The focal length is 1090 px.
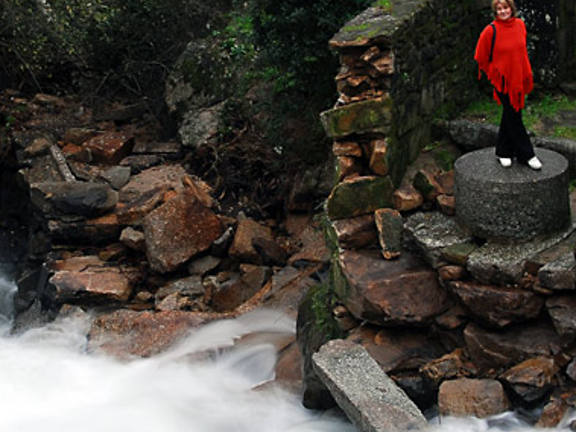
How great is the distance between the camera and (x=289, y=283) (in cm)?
1096

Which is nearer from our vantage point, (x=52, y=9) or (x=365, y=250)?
(x=365, y=250)

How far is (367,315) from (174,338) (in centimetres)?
227

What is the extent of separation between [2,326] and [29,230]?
78.1 inches

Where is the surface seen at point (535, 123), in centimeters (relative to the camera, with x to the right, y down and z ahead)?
(223, -83, 1006)

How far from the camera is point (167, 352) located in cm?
1008

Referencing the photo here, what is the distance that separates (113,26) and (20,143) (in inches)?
78.6

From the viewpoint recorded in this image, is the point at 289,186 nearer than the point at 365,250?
No

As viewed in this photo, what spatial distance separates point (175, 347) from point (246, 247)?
1.77m

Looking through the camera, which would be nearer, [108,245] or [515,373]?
[515,373]

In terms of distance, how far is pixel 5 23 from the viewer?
532 inches

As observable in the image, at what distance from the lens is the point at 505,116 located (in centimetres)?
848

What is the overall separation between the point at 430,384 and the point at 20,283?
5521 mm

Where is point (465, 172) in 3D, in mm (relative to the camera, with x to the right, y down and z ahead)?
(1372, -334, 8596)

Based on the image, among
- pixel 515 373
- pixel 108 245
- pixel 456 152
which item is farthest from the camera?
pixel 108 245

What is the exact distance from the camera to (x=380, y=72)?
9.05m

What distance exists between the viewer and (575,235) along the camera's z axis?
8.48 m

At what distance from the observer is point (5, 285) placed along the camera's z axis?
40.5 ft

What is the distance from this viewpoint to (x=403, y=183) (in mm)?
9493

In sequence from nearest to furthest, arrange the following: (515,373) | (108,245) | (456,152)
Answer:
(515,373), (456,152), (108,245)

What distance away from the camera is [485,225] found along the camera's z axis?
851 cm

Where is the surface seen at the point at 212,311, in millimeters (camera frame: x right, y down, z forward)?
(-774, 967, 11095)

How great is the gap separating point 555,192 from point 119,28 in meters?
7.70
